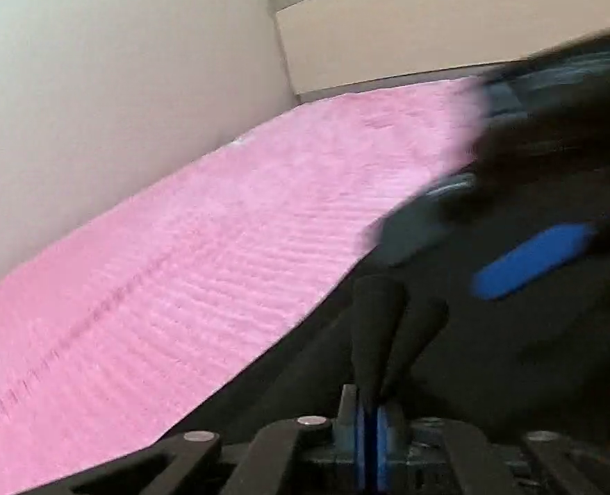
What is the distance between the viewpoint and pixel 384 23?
1.28 meters

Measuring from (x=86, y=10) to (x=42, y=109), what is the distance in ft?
0.83

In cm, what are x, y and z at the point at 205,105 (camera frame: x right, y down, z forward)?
(-26.7, -37.2, 133.1)

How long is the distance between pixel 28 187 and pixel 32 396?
2.376 feet

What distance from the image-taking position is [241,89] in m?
1.40

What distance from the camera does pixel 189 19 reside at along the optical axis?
1.25 metres

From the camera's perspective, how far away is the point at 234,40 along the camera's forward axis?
53.35 inches

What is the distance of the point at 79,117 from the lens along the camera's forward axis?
1124mm

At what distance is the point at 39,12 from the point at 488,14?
1.02 meters

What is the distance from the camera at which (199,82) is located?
4.302 ft

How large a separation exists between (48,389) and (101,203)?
755mm

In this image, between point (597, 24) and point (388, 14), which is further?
point (388, 14)

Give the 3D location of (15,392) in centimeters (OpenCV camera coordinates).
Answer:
(-34.6, 16.0, 53.2)

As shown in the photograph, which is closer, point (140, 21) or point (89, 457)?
point (89, 457)

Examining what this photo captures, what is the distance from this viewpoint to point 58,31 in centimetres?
104.4

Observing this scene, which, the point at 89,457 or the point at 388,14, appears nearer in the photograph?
the point at 89,457

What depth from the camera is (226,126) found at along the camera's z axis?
1375 mm

